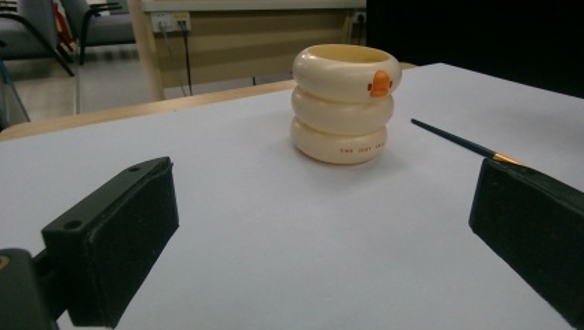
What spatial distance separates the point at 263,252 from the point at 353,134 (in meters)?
0.138

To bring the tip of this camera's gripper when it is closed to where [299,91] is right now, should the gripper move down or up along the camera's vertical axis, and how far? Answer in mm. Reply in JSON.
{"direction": "up", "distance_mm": 74}

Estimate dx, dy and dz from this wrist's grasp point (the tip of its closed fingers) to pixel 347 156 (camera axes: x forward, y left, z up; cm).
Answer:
(17.4, -4.3, 1.1)

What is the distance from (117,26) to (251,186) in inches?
137.95

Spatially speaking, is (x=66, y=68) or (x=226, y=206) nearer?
(x=226, y=206)

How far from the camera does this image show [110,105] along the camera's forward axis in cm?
220.3

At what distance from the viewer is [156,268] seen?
19.2 cm

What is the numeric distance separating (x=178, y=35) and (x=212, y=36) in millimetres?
169

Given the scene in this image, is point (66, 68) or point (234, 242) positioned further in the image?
point (66, 68)

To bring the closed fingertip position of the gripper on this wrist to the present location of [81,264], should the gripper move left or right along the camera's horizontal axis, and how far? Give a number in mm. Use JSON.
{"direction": "left", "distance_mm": 51}

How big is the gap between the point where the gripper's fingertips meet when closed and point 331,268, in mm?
109

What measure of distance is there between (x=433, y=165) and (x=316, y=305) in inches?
8.08

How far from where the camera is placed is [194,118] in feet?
1.276

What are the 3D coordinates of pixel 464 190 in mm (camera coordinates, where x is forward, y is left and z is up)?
(274, -159, -23)

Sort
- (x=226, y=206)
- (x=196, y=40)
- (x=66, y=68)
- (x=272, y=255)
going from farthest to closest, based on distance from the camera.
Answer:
(x=66, y=68), (x=196, y=40), (x=226, y=206), (x=272, y=255)

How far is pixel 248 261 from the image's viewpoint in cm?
19.9

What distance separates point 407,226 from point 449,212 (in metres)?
0.045

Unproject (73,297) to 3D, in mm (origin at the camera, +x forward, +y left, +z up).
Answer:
(61, 45, -27)

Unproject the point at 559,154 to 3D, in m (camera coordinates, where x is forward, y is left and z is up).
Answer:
(0.337, -0.304, 0.012)

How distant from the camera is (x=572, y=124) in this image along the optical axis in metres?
0.406

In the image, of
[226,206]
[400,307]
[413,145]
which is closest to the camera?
[400,307]

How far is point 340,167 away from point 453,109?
253 mm

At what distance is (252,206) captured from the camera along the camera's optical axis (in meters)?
0.246

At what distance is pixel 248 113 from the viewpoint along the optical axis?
0.407m

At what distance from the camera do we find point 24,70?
9.358 ft

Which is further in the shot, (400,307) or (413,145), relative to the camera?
(413,145)

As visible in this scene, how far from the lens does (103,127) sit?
14.14 inches
